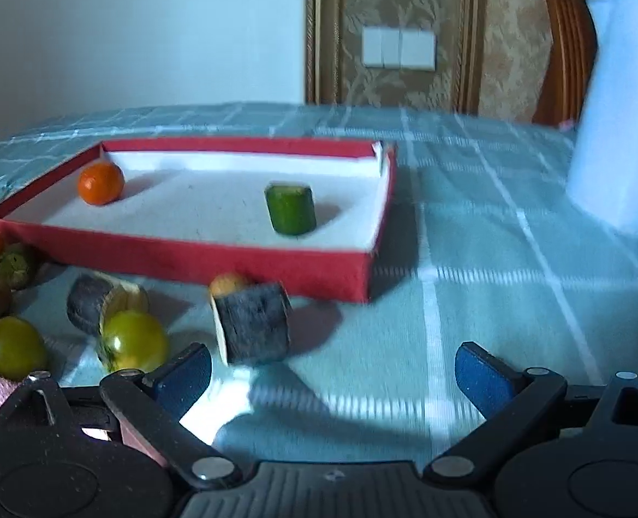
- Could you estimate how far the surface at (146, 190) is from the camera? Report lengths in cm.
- 35.4 cm
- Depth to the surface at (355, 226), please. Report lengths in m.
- 0.293 m
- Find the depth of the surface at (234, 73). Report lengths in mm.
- 898 mm
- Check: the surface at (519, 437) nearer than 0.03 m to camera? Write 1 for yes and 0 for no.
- 0
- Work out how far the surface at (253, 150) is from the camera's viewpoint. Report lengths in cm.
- 37.8 cm
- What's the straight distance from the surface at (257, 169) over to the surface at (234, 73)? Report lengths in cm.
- 64.7 cm
